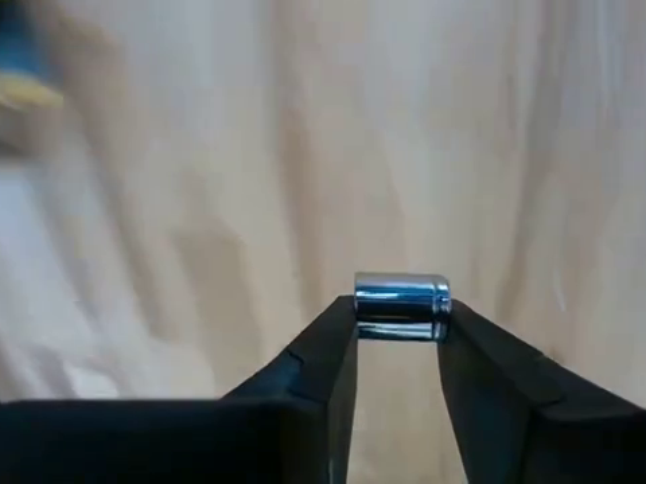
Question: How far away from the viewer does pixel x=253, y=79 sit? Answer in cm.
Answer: 19 cm

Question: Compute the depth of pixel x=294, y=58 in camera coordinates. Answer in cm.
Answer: 18 cm

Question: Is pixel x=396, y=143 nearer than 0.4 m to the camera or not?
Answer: yep

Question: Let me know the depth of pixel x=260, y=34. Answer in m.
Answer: 0.18 m

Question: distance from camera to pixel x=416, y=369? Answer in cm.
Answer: 24 cm

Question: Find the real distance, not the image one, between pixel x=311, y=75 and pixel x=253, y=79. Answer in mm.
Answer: 26 mm

